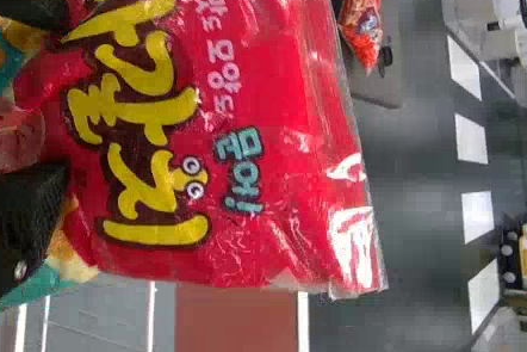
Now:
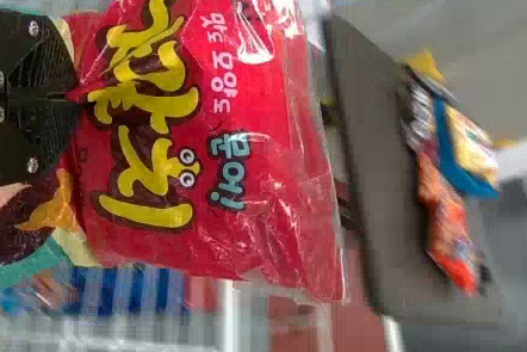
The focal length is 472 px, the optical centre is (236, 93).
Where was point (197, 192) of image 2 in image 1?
moved
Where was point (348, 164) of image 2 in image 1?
out of view
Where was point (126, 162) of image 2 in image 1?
moved
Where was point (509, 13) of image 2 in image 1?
out of view
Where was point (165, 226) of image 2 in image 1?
moved
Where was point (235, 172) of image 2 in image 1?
moved
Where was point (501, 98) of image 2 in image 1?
out of view
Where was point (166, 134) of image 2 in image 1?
moved
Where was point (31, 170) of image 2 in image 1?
on the gripper
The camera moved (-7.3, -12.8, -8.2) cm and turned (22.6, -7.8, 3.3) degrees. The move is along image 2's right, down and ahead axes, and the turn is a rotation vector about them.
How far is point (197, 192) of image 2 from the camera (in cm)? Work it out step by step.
In image 1: it moved, so can't triangulate
Estimated depth ≈ 17.1 cm
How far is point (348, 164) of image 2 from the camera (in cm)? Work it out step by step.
In image 1: out of view, so can't triangulate
Estimated depth ≈ 104.3 cm
